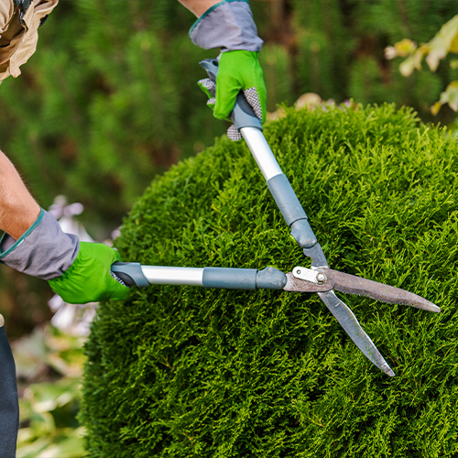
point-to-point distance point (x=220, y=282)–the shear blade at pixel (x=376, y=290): 245 millimetres.
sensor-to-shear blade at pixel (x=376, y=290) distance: 1044 millimetres.
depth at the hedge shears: 1083 millimetres.
